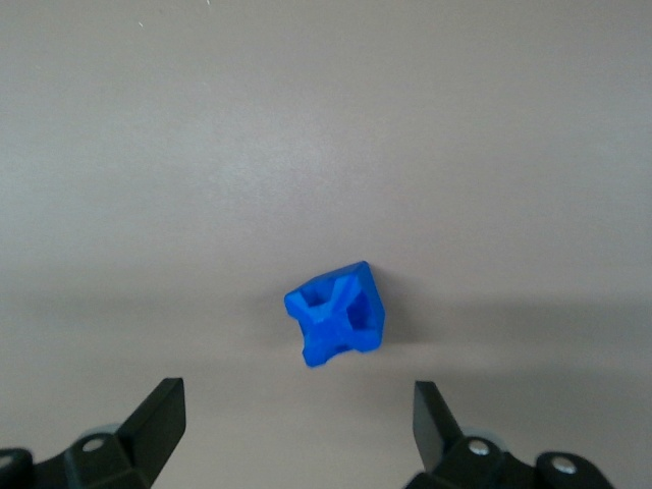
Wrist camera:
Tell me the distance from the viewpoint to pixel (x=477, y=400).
295 millimetres
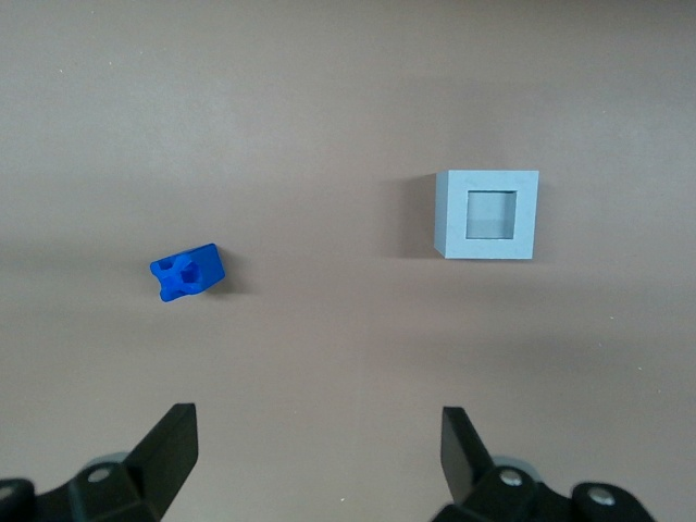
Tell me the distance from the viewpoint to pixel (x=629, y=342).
527 millimetres
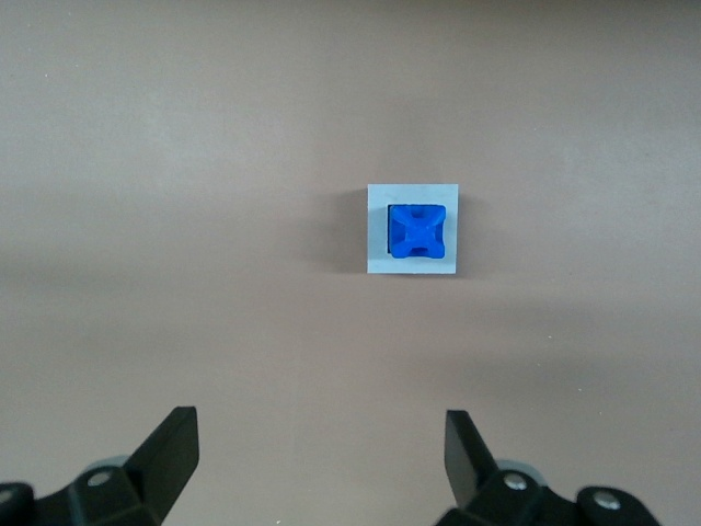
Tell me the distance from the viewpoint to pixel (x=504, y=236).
504 millimetres
